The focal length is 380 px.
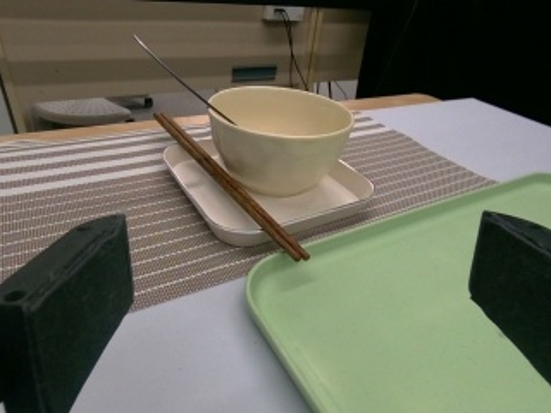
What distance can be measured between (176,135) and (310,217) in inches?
6.12

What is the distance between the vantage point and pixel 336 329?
20.9 cm

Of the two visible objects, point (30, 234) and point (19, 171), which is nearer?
point (30, 234)

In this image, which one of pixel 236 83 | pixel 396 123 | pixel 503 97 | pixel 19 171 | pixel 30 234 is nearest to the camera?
pixel 30 234

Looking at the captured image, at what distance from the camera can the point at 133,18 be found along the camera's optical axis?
3.993 feet

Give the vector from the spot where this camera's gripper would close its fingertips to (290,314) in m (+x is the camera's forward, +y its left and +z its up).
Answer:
(0.100, -0.003, -0.054)

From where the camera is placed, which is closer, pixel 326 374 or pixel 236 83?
pixel 326 374

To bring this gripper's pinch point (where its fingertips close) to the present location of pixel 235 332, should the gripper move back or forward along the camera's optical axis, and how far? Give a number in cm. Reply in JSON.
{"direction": "forward", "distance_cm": 8.9}

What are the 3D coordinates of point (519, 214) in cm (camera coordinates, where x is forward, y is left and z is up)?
(33.7, -21.6, -0.7)

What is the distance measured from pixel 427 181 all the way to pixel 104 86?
1255 mm

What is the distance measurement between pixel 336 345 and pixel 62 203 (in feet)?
0.738

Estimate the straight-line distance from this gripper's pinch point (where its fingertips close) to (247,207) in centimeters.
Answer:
15.4

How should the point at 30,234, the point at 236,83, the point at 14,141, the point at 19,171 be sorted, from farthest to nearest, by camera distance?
1. the point at 236,83
2. the point at 14,141
3. the point at 19,171
4. the point at 30,234

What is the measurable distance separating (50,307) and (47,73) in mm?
1397

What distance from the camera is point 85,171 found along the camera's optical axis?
32.4cm

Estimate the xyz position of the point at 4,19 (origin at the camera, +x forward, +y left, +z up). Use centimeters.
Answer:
(105.0, 79.0, 54.4)

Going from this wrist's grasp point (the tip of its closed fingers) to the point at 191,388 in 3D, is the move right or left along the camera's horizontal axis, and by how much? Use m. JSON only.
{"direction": "left", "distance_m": 0.045}

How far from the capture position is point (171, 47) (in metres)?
1.331

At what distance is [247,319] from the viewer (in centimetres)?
21.1

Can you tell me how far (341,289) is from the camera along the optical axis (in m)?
0.236

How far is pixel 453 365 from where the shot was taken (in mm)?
198

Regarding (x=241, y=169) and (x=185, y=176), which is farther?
(x=185, y=176)

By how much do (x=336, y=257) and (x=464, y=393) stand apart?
0.351ft

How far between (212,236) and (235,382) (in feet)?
0.368

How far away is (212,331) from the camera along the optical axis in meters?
0.201

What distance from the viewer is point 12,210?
0.267 metres

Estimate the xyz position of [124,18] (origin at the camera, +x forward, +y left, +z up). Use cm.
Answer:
(120.4, 49.6, 62.0)
